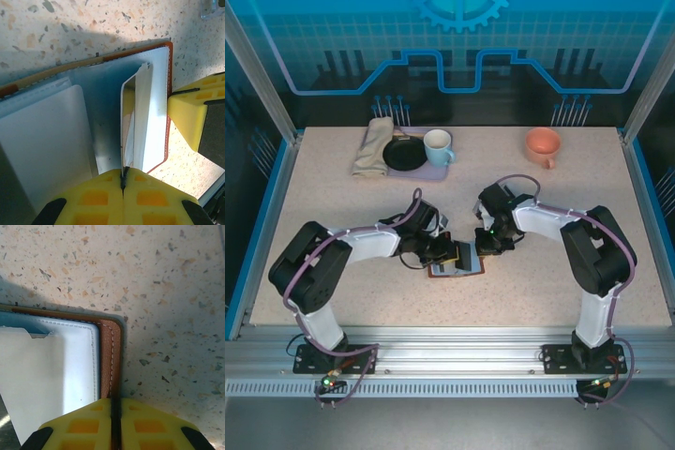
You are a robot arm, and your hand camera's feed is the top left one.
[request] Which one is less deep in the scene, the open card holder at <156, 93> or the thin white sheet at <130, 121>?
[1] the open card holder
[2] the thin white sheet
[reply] [2] the thin white sheet
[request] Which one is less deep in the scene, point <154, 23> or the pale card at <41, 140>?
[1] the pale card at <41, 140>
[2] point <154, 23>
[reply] [1] the pale card at <41, 140>
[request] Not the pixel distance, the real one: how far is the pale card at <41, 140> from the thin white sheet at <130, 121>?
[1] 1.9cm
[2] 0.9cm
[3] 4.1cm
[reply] [3] 4.1cm
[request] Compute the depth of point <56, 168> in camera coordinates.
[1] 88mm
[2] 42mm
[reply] [1] 88mm
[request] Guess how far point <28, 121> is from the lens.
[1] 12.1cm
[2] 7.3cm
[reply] [2] 7.3cm
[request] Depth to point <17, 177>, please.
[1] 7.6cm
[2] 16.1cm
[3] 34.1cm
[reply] [1] 7.6cm
